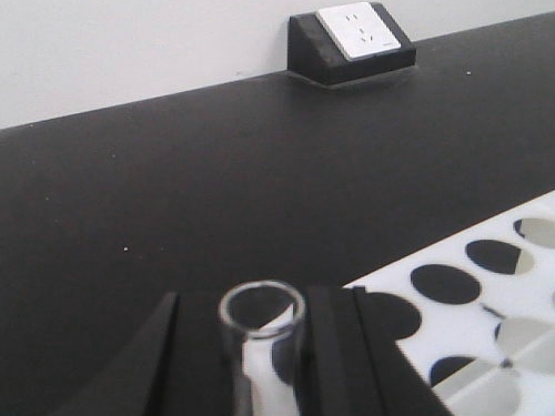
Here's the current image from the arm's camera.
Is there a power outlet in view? Yes, on a black block.
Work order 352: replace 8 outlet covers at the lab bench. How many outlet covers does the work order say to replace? 8 outlet covers
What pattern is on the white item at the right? It has dark and beige round spots.
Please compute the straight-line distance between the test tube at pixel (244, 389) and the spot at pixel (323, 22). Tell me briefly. From the test tube at pixel (244, 389) to the spot at pixel (323, 22) it is 64.3 centimetres.
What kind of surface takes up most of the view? A black tabletop.
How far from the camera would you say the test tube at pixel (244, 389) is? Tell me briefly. The camera is separated from the test tube at pixel (244, 389) by 9.9 centimetres.
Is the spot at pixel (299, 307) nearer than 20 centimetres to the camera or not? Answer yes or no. Yes
